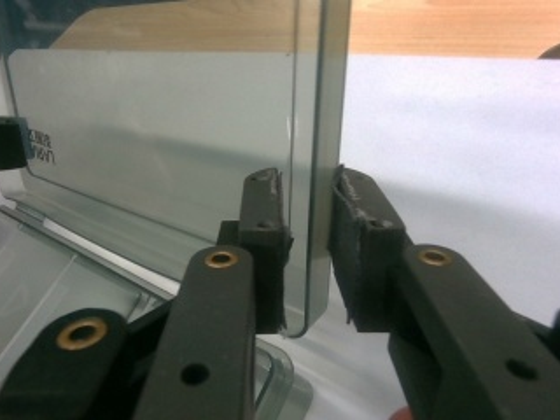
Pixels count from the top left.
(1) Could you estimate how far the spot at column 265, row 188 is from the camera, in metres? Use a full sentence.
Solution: The distance from the camera to the spot at column 265, row 188 is 0.097 metres.
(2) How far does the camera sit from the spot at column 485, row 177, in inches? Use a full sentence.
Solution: In camera coordinates, the spot at column 485, row 177 has a depth of 5.9 inches.
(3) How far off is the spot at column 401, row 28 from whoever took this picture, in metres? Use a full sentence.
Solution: In camera coordinates, the spot at column 401, row 28 has a depth of 0.247 metres.
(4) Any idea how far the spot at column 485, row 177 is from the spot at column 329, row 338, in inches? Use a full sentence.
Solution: Going straight from the spot at column 485, row 177 to the spot at column 329, row 338 covers 3.4 inches.
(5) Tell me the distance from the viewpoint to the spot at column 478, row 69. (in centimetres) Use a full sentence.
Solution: Measured from the camera, the spot at column 478, row 69 is 17.9 centimetres away.
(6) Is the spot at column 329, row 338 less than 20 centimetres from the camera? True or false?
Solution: true
